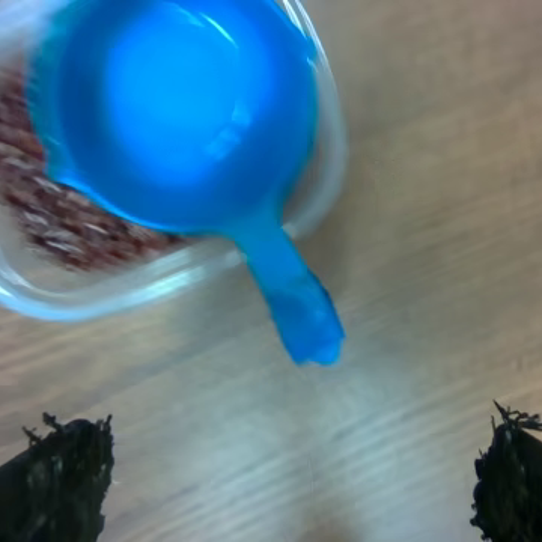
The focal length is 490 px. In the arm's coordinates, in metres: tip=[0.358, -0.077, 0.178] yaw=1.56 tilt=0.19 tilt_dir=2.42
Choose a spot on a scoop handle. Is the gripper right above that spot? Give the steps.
Scoop handle: pixel (295, 294)
Spot straight below the gripper: (270, 274)
Error right in the picture ≈ 0.011 m
Error up in the picture ≈ -0.009 m
Picture right, in the arm's axes = (cos(yaw), sin(yaw)) = (cos(1.56), sin(1.56)) = (0.011, 1.000)
Picture up, in the arm's axes = (-sin(yaw), cos(yaw)) = (-1.000, 0.011)
Move = error right × picture right + error up × picture up = 0.011 × (0.011, 1.000) + (-0.009) × (-1.000, 0.011) = (0.009, 0.011) m
New position = tip + move = (0.358, -0.077) + (0.009, 0.011) = (0.367, -0.066) m
Length of the move = √(0.009² + 0.011²) = 0.014 m
Lined up (within 0.02 m)? 0.014 < 0.02, so yes
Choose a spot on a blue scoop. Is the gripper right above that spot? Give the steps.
Blue scoop: pixel (175, 85)
Spot straight below the gripper: (270, 274)
Error right in the picture ≈ -0.037 m
Error up in the picture ≈ 0.076 m
Picture right, in the arm's axes = (cos(yaw), sin(yaw)) = (cos(1.56), sin(1.56)) = (0.011, 1.000)
Picture up, in the arm's axes = (-sin(yaw), cos(yaw)) = (-1.000, 0.011)
Move = error right × picture right + error up × picture up = -0.037 × (0.011, 1.000) + 0.076 × (-1.000, 0.011) = (-0.076, -0.036) m
New position = tip + move = (0.358, -0.077) + (-0.076, -0.036) = (0.282, -0.113) m
Length of the move = √((-0.076)² + (-0.036)²) = 0.084 m
Lined up (within 0.02 m)? 0.084 ≥ 0.02, so no
